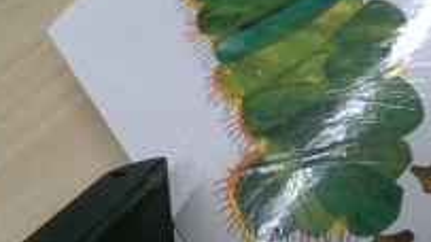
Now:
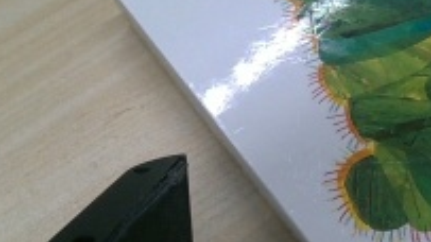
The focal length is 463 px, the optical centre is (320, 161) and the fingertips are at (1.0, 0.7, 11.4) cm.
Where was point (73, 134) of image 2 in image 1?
[15, 176]
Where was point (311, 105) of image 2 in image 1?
[204, 111]
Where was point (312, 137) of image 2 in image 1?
[204, 146]
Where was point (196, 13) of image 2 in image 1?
[114, 43]
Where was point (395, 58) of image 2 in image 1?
[293, 40]
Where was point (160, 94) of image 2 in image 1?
[93, 127]
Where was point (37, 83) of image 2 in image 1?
out of view
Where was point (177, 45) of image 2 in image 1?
[95, 77]
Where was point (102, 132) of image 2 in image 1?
[40, 171]
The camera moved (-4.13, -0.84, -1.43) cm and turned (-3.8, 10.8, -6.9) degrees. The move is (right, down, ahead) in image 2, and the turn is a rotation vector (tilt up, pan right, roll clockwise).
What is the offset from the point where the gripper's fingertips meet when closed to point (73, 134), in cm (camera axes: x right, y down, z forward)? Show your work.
Same point in image 1: (15, 176)
Lens distortion: small
Corrected for the turn = (15, 176) rotated by (3.8, -10.8, 6.9) degrees = (-128, 96)
Shift in x = -128 - 73 = -201 px
Pixels from centre = -128 - 320 = -448 px
Depth = (focal length * move right - pixels from centre * move ahead) / shift = (463 * (-4.13) - (-448) * (-1.43)) / (-201) = (-1912.19 - 640.64) / (-201) = -2552.83 / (-201) = 12.7 cm
Right of the camera = (x - centre x) * depth / focal length = (73 - 320) * 12.7 / 463 = -6.8 cm
Down from the camera = (y - centre y) * depth / focal length = (134 - 161) * 12.7 / 463 = -0.7 cm
From the fingertips = (right, down, depth) - fingertips = (-6.8, -0.7, 12.7) - (1.0, 0.7, 11.4) = (-7.8, -1.4, 1.3) cm
Is that point where the fingertips would close? no
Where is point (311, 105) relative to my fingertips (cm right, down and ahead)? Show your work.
Same point in image 1: (204, 111)
Lens distortion: small
Corrected for the turn = (204, 111) rotated by (3.8, -10.8, 6.9) degrees = (113, 55)
Shift in x = 113 - 311 = -198 px
Pixels from centre = 113 - 320 = -207 px
Depth = (focal length * move right - pixels from centre * move ahead) / shift = (463 * (-4.13) - (-207) * (-1.43)) / (-198) = (-1912.19 - 296.01) / (-198) = -2208.2 / (-198) = 11.2 cm
Right of the camera = (x - centre x) * depth / focal length = (311 - 320) * 11.2 / 463 = -0.2 cm
Down from the camera = (y - centre y) * depth / focal length = (105 - 161) * 11.2 / 463 = -1.4 cm
From the fingertips = (right, down, depth) - fingertips = (-0.2, -1.4, 11.2) - (1.0, 0.7, 11.4) = (-1.2, -2.1, -0.2) cm
Is that point where the fingertips would close? no
